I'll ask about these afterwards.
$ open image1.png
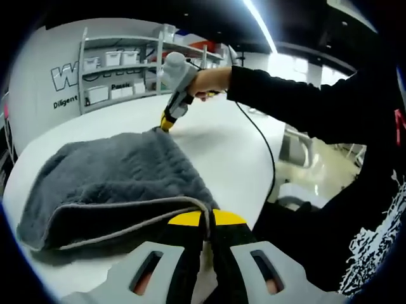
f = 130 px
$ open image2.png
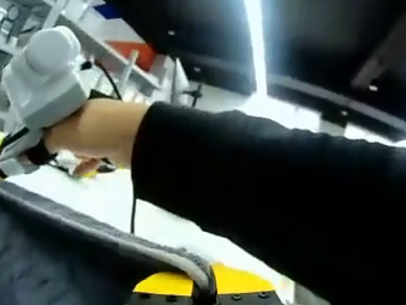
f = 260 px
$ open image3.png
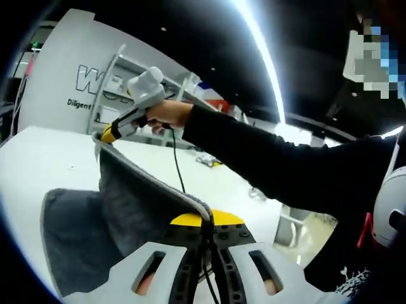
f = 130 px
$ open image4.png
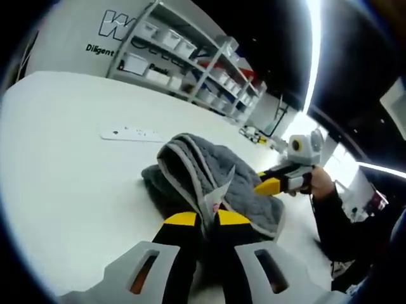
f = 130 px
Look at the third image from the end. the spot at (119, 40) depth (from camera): 3853 mm
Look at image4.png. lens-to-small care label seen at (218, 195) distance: 117 mm
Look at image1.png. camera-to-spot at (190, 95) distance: 269 mm
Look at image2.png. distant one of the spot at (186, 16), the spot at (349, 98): the spot at (349, 98)
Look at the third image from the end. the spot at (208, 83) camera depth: 5953 mm
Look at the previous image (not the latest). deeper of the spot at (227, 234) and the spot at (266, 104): the spot at (266, 104)
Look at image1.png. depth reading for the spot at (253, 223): 136 mm
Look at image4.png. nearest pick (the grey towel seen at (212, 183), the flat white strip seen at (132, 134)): the grey towel
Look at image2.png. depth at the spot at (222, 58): 4399 mm
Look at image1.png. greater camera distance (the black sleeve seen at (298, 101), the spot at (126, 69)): the spot at (126, 69)
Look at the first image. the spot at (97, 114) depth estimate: 620 mm
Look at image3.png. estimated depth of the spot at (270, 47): 1658 mm
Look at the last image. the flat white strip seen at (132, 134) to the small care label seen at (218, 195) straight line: 214 mm
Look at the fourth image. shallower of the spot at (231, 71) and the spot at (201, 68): the spot at (201, 68)
